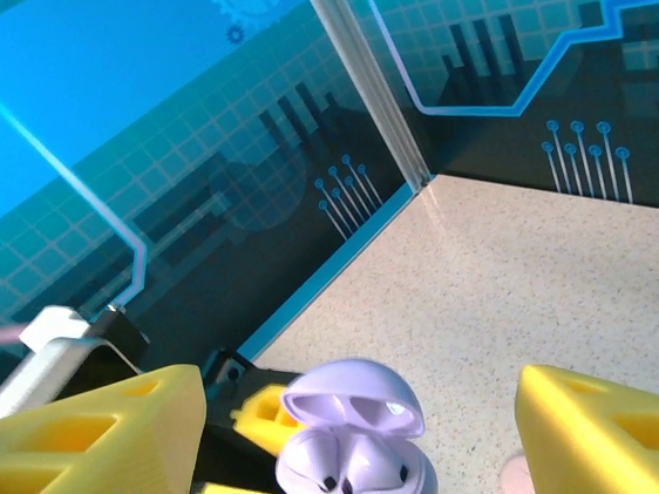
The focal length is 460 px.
how far do I still have to push forward to be even with the charging case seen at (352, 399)

Roughly 32 mm ahead of the tips.

In this picture, how far from the camera is the lilac earbud seen at (310, 453)?

The depth is 133 mm.

To point my fingers straight at the lilac earbud seen at (310, 453), up or down in my image?

Down, in its own frame.

sideways and vertical correction to aim the gripper at the charging case?

Jog 2 mm left and 39 mm down.

My fingers vs the lilac earbud seen at (310, 453): how far apart, left to right?

Best guess: 14 mm left.

